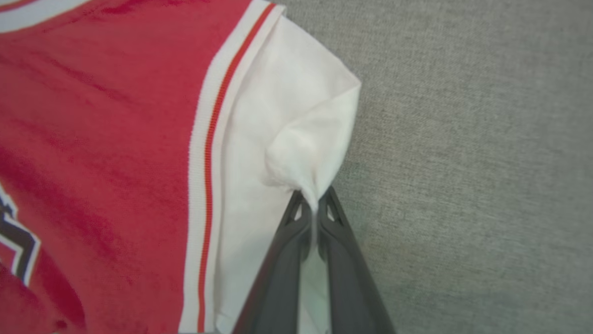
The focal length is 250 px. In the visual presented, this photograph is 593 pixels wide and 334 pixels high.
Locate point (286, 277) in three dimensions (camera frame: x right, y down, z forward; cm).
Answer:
(-0.2, 2.8, 6.1)

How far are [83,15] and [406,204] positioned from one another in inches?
7.47

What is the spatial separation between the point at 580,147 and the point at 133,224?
213 mm

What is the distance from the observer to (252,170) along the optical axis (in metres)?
0.115

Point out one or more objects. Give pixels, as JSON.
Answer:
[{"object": "sleeve cloth", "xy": [295, 162]}]

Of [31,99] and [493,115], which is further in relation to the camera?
[31,99]

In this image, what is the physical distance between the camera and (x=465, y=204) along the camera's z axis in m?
0.106

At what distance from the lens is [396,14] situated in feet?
0.366

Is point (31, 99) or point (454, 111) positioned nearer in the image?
point (454, 111)

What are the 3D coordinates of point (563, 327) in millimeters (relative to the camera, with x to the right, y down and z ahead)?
(123, 74, 100)

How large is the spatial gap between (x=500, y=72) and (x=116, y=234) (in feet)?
0.653

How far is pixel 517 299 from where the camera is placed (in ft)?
0.339

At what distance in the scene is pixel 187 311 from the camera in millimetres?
121

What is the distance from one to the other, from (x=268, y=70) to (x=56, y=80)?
0.379 feet

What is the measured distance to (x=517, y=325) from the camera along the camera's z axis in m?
0.104

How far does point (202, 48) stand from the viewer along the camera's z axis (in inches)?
4.62

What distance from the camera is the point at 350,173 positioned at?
0.114 m
